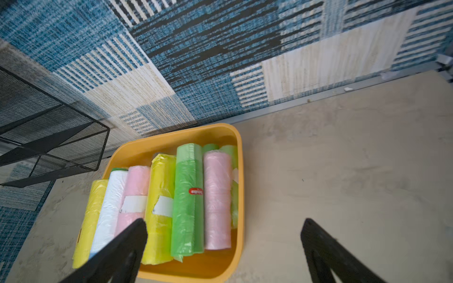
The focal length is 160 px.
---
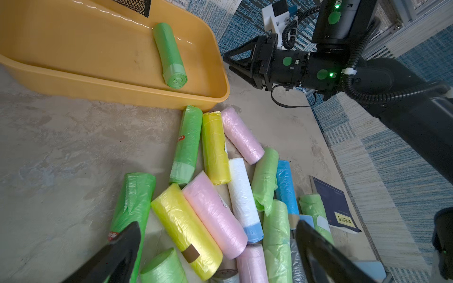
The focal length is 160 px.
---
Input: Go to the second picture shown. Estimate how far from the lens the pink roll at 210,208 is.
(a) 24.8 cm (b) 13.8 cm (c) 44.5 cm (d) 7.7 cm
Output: (a) 24.8 cm
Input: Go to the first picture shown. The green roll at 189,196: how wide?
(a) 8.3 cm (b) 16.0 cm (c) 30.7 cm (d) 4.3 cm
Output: (d) 4.3 cm
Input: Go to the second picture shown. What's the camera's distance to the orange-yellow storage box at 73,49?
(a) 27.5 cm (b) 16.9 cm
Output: (a) 27.5 cm
